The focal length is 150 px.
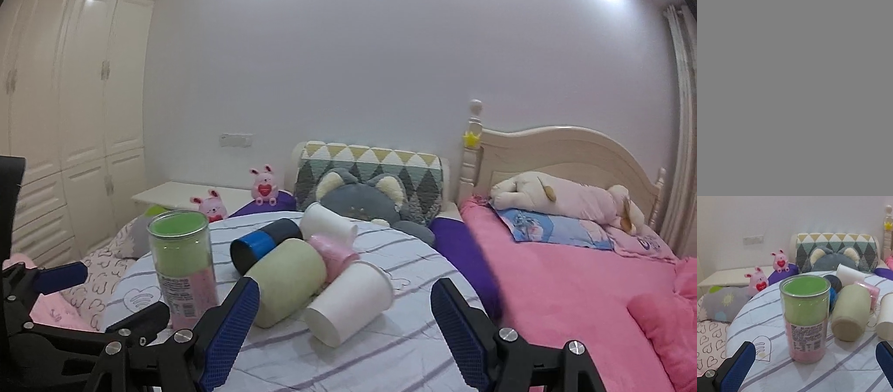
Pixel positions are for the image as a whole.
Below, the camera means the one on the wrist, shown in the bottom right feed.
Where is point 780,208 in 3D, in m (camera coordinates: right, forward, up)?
(-0.154, 1.154, 0.774)

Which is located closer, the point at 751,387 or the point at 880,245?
the point at 751,387

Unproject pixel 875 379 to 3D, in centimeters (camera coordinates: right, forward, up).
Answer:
(11.8, 16.6, -13.0)

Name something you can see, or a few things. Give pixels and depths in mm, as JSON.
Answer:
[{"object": "white paper cup", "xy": [892, 316], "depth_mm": 213}, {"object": "beige cup", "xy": [851, 315], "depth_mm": 228}]

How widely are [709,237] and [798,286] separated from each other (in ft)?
5.76

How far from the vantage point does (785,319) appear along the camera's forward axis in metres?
0.19

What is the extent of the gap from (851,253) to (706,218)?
1.64m

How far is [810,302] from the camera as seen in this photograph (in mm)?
167

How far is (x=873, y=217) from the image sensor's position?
1.00 metres

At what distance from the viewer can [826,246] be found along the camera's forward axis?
106.4 centimetres

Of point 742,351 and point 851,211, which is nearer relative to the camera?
point 742,351

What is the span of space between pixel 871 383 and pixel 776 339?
189mm

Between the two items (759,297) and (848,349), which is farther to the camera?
(759,297)

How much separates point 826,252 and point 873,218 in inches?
22.01

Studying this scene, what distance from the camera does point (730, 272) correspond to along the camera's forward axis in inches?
58.67

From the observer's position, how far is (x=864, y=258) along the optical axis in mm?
995

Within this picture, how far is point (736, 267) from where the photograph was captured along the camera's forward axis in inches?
61.83

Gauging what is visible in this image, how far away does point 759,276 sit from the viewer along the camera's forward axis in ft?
2.27
